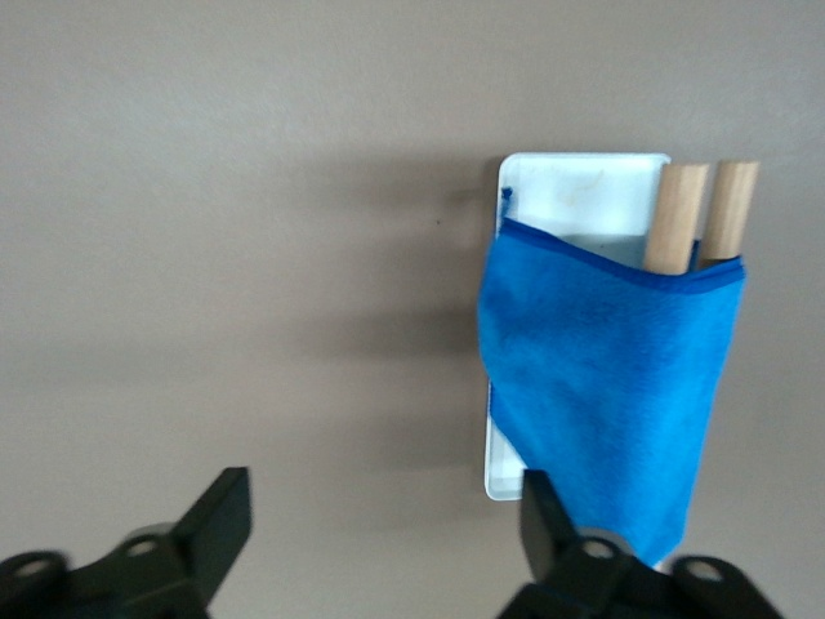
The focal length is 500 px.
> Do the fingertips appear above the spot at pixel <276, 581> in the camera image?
yes
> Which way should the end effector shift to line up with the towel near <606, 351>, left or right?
right
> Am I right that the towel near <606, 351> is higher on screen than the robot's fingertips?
yes
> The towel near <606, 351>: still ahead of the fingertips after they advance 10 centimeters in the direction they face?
no
